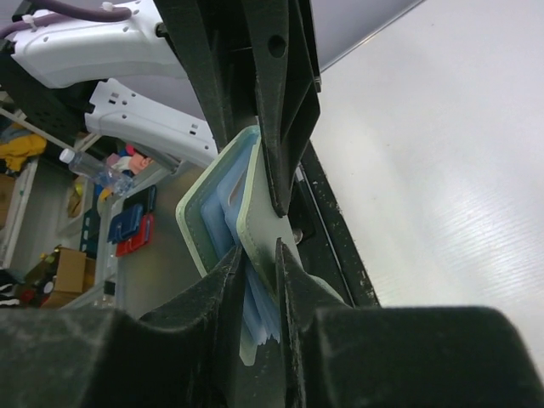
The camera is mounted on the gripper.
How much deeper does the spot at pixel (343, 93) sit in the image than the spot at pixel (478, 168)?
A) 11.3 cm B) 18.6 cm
B) 18.6 cm
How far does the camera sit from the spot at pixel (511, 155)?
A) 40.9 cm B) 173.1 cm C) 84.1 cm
A) 40.9 cm
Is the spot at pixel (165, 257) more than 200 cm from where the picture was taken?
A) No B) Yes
A) No
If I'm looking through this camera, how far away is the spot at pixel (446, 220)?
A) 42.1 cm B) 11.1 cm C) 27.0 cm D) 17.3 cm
A) 42.1 cm
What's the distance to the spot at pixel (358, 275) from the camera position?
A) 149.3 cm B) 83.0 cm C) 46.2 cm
C) 46.2 cm
